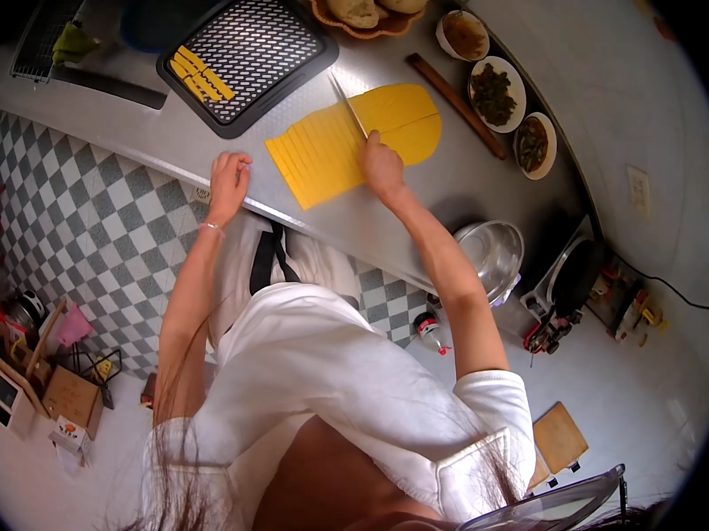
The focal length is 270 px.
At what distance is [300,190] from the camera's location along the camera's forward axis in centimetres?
49.6

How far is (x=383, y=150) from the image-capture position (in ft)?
1.387

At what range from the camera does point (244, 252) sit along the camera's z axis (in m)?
0.488

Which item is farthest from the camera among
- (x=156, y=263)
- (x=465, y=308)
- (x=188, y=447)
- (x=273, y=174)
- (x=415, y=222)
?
(x=156, y=263)

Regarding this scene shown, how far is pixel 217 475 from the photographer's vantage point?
137mm

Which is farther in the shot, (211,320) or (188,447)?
(211,320)

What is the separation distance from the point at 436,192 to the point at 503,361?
43.9 centimetres

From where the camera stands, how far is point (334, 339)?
0.271 metres

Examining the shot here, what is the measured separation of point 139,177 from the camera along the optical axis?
96.1cm

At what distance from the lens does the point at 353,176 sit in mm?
500

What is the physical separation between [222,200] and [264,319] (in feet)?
0.684

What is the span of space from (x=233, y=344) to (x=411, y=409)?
25.1 cm

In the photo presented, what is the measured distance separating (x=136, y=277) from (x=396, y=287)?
161.5cm

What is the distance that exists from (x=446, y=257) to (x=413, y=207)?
91 mm

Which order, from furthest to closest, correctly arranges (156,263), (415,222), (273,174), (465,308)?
1. (156,263)
2. (273,174)
3. (415,222)
4. (465,308)

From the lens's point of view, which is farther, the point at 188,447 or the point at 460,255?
the point at 460,255

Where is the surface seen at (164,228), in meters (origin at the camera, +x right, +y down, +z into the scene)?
(-0.955, -0.189, 1.125)

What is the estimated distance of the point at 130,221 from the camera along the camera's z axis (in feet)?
3.459

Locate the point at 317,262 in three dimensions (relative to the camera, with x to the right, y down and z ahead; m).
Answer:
(-0.067, -0.005, 0.495)

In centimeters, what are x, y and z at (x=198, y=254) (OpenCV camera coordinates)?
(-23.1, -1.6, 35.9)

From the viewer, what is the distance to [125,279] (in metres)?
1.220

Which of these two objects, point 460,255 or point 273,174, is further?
point 273,174

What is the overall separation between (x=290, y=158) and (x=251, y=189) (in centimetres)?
9.5
